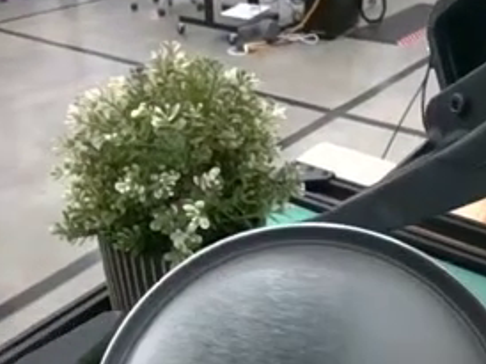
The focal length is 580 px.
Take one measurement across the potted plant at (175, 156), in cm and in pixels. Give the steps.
Real size ≈ 17.4 cm
Endpoints: (57, 231), (267, 99)
Size in the image = sqrt((267 - 57)^2 + (231 - 99)^2) = 248 px
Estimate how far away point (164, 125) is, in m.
0.36
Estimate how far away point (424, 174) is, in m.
0.12
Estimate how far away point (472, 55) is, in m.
0.16
